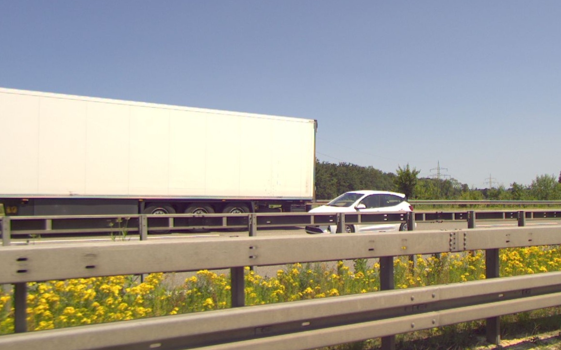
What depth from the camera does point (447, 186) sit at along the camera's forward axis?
1699 inches

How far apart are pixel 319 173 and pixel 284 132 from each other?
6.78 feet

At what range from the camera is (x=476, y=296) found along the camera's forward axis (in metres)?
3.99

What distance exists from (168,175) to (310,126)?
18.3 ft

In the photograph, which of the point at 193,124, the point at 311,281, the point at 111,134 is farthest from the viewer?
the point at 193,124

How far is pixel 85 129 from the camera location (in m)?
14.4

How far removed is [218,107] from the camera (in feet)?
53.4

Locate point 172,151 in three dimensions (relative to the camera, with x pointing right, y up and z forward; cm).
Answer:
(-345, 74, 1559)

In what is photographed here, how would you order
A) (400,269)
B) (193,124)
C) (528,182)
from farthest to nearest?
(528,182) > (193,124) > (400,269)

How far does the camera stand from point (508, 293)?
13.7 ft

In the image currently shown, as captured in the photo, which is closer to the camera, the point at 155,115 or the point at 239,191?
the point at 155,115

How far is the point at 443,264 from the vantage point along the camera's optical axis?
21.1 feet

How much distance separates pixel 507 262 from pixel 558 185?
5519cm

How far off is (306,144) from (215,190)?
153 inches

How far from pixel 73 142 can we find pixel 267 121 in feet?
20.6

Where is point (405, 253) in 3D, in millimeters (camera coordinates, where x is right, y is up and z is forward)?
(1019, -613, 3834)

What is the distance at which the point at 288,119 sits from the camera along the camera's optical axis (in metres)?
17.5

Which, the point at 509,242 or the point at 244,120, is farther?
the point at 244,120

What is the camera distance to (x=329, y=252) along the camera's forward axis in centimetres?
351

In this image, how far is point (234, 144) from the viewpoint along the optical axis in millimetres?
16524

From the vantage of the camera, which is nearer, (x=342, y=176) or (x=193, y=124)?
(x=193, y=124)

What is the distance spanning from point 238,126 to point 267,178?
6.62ft

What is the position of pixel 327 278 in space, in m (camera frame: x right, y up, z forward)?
(0.60, -1.26, 6.01)
